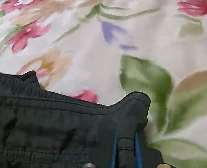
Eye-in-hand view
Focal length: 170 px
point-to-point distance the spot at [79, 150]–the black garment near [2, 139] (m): 0.077
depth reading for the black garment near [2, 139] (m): 0.138
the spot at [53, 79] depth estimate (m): 0.214
